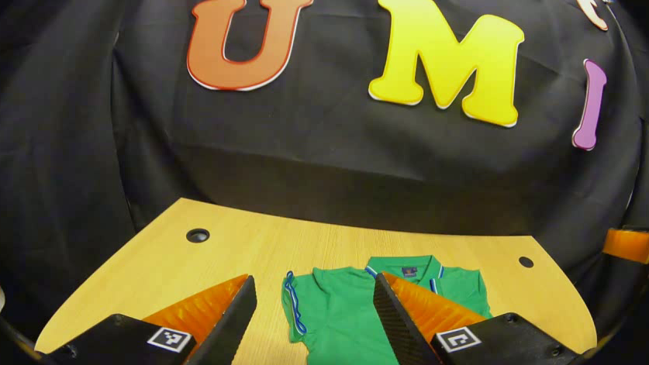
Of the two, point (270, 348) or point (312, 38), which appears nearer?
point (270, 348)

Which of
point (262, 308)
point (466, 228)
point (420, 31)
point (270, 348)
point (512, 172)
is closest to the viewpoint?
point (270, 348)

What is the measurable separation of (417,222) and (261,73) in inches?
22.07

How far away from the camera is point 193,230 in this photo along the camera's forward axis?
50.5 centimetres

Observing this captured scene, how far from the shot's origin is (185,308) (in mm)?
93

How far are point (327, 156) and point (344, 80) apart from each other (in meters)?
0.190

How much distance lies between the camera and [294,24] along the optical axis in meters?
0.456

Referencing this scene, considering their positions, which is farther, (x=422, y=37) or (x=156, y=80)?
(x=156, y=80)

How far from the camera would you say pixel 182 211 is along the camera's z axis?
57.0 centimetres

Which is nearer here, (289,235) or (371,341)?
(371,341)

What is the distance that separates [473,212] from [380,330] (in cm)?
43.7

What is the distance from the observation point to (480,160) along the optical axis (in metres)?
0.502

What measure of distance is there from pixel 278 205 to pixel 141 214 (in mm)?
536

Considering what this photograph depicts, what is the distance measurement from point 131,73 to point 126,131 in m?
0.198

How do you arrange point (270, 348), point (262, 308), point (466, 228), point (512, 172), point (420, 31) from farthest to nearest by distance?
point (466, 228)
point (512, 172)
point (420, 31)
point (262, 308)
point (270, 348)

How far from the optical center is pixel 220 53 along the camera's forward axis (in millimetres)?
491

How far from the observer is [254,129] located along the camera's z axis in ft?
1.750

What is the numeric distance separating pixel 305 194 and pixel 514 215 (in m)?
0.605

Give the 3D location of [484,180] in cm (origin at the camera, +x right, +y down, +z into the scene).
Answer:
(39.6, -0.2, 52.3)

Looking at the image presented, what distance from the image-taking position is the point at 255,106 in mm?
516

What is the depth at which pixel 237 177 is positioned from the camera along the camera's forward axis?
0.588 meters

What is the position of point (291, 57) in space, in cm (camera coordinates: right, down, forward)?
(-7.3, -31.2, 47.9)

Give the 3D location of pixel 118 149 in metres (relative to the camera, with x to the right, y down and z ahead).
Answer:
(-0.623, -0.107, 0.550)
